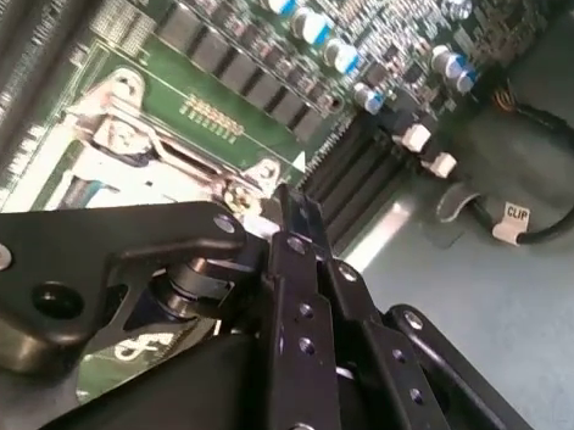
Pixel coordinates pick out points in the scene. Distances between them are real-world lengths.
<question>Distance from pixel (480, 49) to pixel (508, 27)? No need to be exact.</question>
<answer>13 millimeters</answer>
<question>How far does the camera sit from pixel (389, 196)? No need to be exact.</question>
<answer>197 millimeters</answer>
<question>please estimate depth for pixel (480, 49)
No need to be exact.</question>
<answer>178 millimeters</answer>
